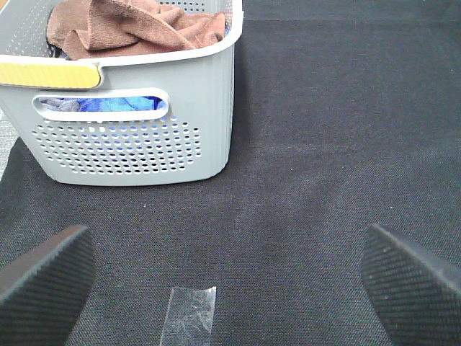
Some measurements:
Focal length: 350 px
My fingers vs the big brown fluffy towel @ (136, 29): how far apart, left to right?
0.113 m left or so.
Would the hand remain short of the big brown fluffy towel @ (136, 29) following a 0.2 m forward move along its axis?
Yes.
